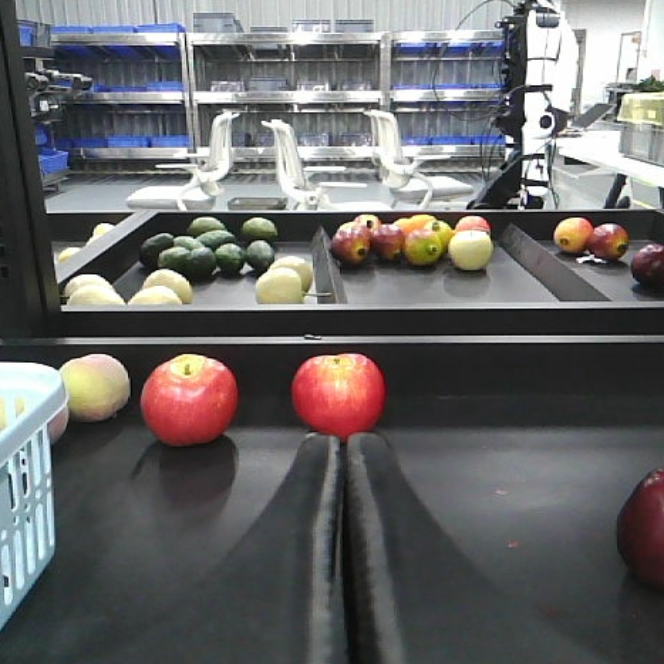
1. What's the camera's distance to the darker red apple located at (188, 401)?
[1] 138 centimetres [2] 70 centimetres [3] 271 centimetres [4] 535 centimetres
[2] 70 centimetres
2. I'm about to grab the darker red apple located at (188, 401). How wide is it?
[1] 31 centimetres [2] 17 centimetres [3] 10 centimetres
[3] 10 centimetres
